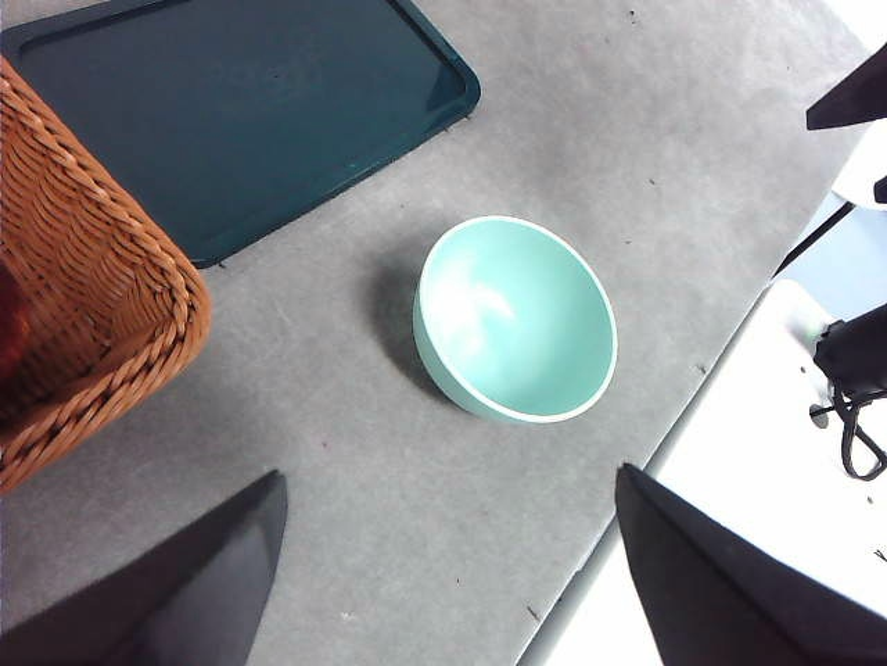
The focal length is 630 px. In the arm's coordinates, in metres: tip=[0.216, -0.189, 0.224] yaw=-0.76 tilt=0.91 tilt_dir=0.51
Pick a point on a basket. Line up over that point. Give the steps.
Basket: pixel (83, 278)
Going straight down, the gripper lands at: (304, 597)
Offset right in the image ≈ -0.117 m
Offset up in the image ≈ 0.125 m
Image right, in the arm's axes = (cos(yaw), sin(yaw)) = (cos(-0.76), sin(-0.76)) = (0.725, -0.689)
Image up, in the arm's axes = (-sin(yaw), cos(yaw)) = (0.689, 0.725)
Move = offset right × image right + offset up × image up = -0.117 × (0.725, -0.689) + 0.125 × (0.689, 0.725) = (0.001, 0.171) m
Goal = tip + move = (0.216, -0.189) + (0.001, 0.171) = (0.217, -0.018) m
Length of the move = √(0.001² + 0.171²) = 0.171 m
Lined up before the move (within 0.02 m)? 0.171 ≥ 0.02, so no
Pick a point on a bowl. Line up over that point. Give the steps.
Bowl: pixel (516, 317)
Going straight down, the gripper lands at: (304, 597)
Offset right in the image ≈ 0.115 m
Offset up in the image ≈ 0.168 m
Image right, in the arm's axes = (cos(yaw), sin(yaw)) = (cos(-0.76), sin(-0.76)) = (0.725, -0.689)
Image up, in the arm's axes = (-sin(yaw), cos(yaw)) = (0.689, 0.725)
Move = offset right × image right + offset up × image up = 0.115 × (0.725, -0.689) + 0.168 × (0.689, 0.725) = (0.199, 0.043) m
Goal = tip + move = (0.216, -0.189) + (0.199, 0.043) = (0.415, -0.146) m
Length of the move = √(0.199² + 0.043²) = 0.204 m
Lined up before the move (within 0.02 m)? 0.204 ≥ 0.02, so no
